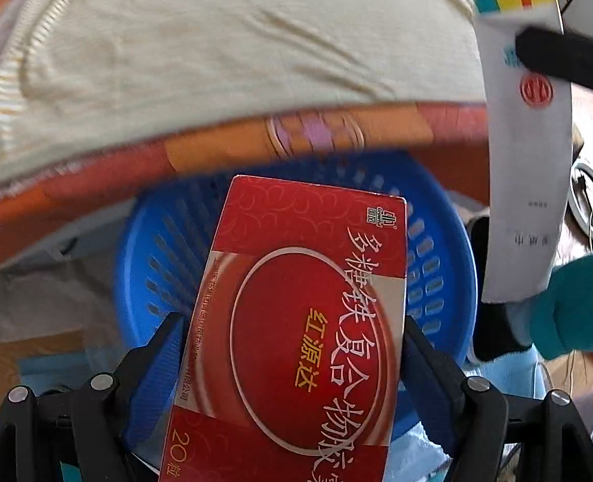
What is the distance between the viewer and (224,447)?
83 millimetres

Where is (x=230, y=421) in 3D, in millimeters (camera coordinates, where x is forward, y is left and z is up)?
(87, 21, -57)

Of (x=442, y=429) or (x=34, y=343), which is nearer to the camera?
(x=442, y=429)

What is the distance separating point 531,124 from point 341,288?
98 mm

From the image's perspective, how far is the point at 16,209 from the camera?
0.124 m

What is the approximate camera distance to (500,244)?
118 millimetres

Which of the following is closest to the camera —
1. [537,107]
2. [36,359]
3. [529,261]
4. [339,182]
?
[537,107]

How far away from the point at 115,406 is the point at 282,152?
5.37 inches

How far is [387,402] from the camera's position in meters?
0.088

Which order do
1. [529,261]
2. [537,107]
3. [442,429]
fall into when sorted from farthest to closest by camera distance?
[529,261] → [537,107] → [442,429]

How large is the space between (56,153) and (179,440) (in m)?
0.153

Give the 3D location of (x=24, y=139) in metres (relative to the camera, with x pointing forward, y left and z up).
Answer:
(0.127, 0.160, 0.059)

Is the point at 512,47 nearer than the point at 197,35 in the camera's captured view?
Yes

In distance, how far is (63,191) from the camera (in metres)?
0.131

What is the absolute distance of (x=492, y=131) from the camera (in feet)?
0.337

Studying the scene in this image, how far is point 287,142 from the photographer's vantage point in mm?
159

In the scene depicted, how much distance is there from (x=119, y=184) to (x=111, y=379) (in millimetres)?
105

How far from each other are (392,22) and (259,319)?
0.256 metres

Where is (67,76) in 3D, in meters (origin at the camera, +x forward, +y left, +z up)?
(0.144, 0.147, 0.106)

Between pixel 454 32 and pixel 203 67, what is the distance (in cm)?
24.7

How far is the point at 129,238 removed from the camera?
0.607 ft

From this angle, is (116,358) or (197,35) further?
(116,358)

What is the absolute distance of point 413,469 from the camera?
1.150ft
